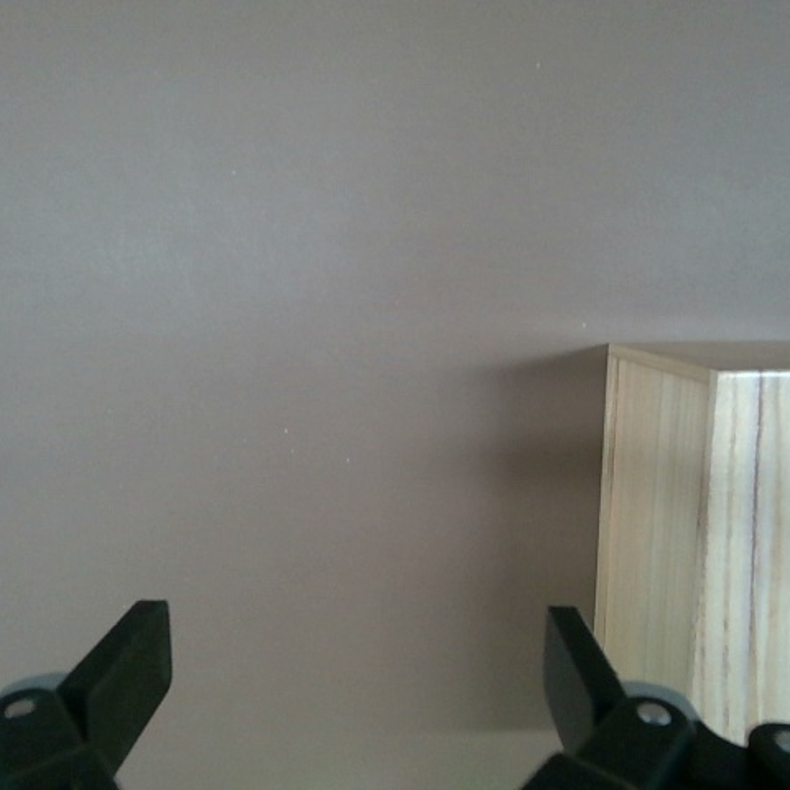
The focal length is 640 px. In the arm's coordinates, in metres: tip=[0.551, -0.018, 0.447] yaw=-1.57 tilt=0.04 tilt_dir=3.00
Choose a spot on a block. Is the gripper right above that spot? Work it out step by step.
Block: pixel (761, 519)
Where the gripper would land: (391, 405)
Gap right in the image: about 0.244 m
Gap up in the image: about -0.050 m
Image right, in the arm's axes = (cos(yaw), sin(yaw)) = (cos(-1.57), sin(-1.57)) = (0.001, -1.000)
Image up, in the arm's axes = (-sin(yaw), cos(yaw)) = (1.000, 0.001)
Move = gap right * image right + gap up * image up = 0.244 * (0.001, -1.000) + (-0.050) * (1.000, 0.001) = (-0.050, -0.244) m
Target = tip + move = (0.551, -0.018) + (-0.050, -0.244) = (0.501, -0.262) m
Length of the move = sqrt((-0.050)^2 + (-0.244)^2) = 0.249 m
Lined up (within 0.02 m)? 0.249 >= 0.02, so no
